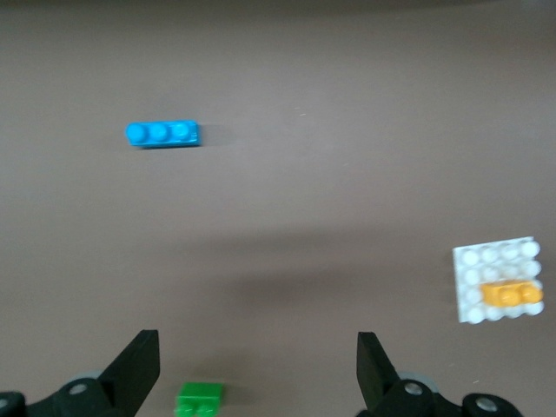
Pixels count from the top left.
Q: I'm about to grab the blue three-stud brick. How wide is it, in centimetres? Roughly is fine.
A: 4
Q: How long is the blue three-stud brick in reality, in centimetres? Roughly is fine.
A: 10
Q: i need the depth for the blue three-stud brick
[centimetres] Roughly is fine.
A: 48
